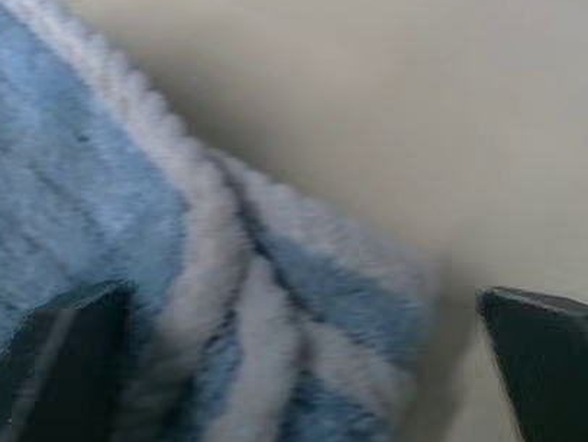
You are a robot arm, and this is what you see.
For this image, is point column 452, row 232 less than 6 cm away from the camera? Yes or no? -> no
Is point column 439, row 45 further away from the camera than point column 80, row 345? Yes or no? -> yes
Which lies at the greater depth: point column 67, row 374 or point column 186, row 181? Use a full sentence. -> Out of point column 67, row 374 and point column 186, row 181, the one further from the camera is point column 186, row 181.
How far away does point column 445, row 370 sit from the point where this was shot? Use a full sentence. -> Point column 445, row 370 is at a depth of 10.5 cm.
